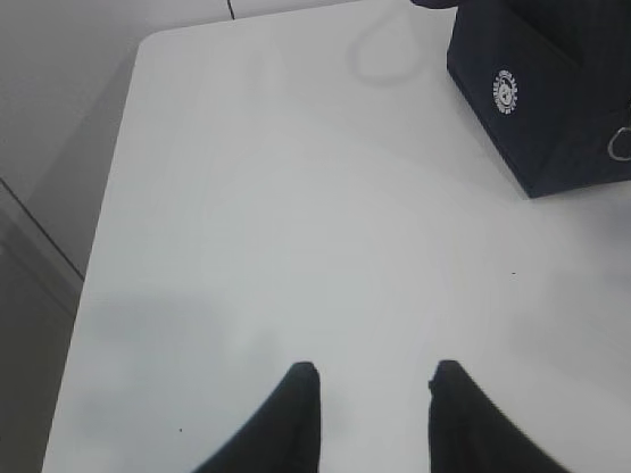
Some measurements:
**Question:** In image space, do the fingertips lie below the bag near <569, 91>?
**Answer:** Yes

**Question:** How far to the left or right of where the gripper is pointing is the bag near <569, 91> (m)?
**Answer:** 0.124 metres to the right

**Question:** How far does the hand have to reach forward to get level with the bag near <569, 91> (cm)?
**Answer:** Around 26.7 centimetres

